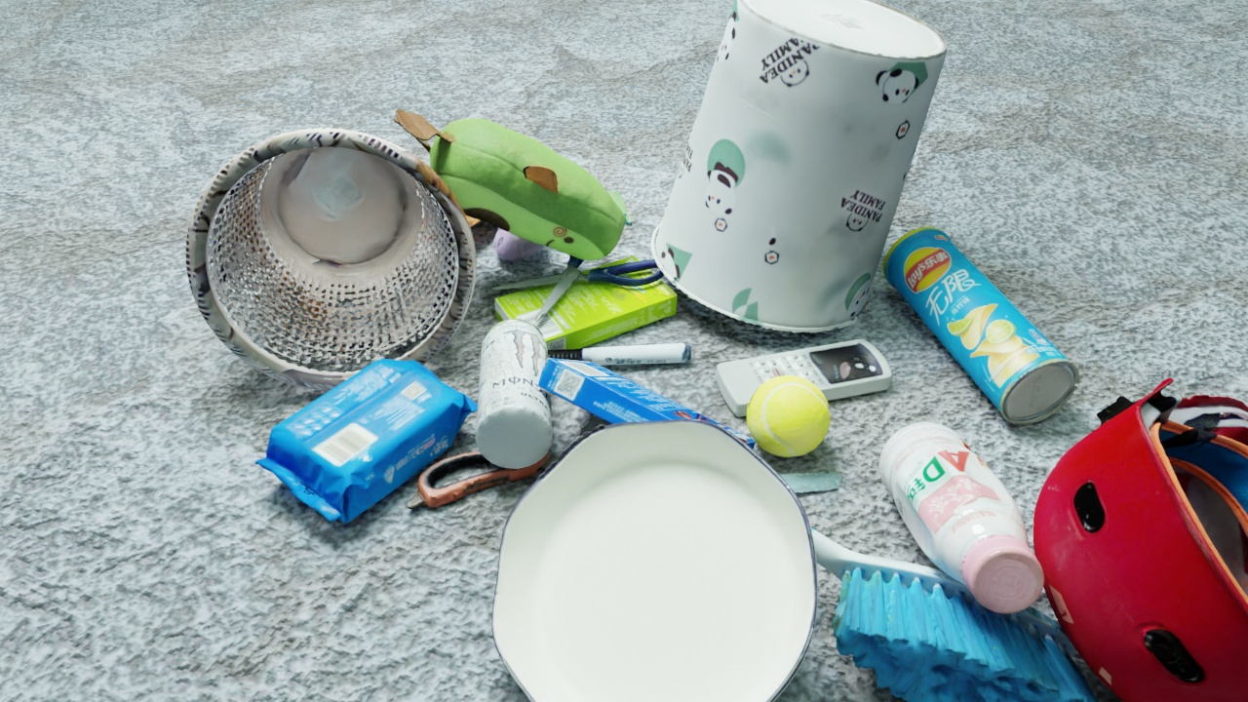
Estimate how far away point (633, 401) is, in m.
0.681
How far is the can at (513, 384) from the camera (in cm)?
72.7
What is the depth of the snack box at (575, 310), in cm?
85.8
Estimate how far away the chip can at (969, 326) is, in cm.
80.6
